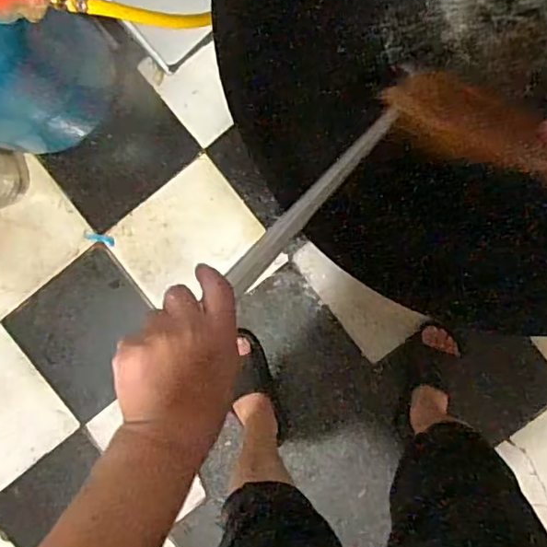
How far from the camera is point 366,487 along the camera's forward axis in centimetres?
127.5

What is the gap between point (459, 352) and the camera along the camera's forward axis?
1.22m

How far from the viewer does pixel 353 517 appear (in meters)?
1.27

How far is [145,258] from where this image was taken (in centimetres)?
128.4

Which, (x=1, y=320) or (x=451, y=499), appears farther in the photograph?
(x=1, y=320)

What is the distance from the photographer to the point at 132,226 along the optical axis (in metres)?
1.28

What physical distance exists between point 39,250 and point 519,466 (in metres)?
1.16

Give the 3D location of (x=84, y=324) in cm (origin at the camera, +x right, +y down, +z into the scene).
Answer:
(-43.3, 11.4, 132.9)

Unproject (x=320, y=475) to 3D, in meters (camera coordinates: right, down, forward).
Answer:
(0.104, 0.443, 1.295)

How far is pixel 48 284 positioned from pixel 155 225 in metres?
0.29

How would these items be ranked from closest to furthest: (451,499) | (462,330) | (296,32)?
(296,32)
(451,499)
(462,330)

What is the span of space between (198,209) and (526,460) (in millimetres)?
885

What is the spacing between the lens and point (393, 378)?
1300 millimetres

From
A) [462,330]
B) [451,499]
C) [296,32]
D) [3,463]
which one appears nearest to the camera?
[296,32]

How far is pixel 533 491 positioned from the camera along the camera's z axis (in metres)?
1.25

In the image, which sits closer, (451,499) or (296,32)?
(296,32)

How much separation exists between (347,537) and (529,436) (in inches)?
17.66

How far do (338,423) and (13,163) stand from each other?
919 millimetres

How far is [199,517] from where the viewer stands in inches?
51.91

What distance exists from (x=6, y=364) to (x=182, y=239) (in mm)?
509

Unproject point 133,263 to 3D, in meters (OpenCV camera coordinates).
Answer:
(-0.314, -0.024, 1.290)

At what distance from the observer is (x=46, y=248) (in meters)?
1.32
